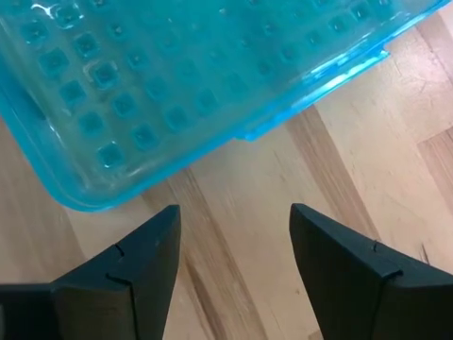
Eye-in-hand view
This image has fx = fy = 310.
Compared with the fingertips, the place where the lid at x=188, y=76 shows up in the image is higher.
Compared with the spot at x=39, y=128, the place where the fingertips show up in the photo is lower.
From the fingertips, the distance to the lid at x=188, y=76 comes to 3.1in.
